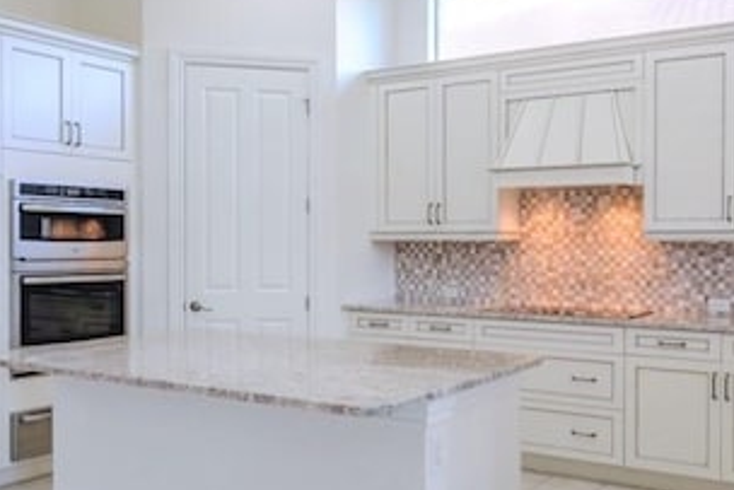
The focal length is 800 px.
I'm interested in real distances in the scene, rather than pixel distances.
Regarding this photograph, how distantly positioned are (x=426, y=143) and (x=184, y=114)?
147 cm

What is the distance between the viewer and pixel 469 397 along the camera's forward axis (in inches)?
97.4

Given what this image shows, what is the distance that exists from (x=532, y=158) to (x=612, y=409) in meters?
1.45

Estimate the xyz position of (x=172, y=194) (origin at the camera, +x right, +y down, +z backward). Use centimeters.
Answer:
(-113, -30, -483)

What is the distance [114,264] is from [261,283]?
33.8 inches

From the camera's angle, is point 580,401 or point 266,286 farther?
point 266,286

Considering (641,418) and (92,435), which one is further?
(641,418)

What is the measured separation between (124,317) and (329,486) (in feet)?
8.66

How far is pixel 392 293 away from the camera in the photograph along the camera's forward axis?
5554 mm

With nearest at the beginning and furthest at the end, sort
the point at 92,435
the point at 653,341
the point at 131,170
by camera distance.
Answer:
the point at 92,435, the point at 653,341, the point at 131,170

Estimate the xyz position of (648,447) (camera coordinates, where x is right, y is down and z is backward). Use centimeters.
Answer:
(145, 104, -404)

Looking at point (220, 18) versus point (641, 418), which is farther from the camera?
point (220, 18)

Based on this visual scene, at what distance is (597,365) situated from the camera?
13.8ft

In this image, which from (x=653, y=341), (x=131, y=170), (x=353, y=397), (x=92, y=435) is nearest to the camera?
(x=353, y=397)

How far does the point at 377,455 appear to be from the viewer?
2.34 m

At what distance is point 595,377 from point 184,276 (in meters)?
2.42

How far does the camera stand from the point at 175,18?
4.89 meters

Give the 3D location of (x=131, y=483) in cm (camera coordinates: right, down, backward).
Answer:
(-84, 86, -296)

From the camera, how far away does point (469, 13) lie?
213 inches

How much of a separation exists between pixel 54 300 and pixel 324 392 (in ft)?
8.90

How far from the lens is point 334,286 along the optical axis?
5.12 metres

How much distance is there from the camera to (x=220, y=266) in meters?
4.91

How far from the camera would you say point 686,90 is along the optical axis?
4116 mm
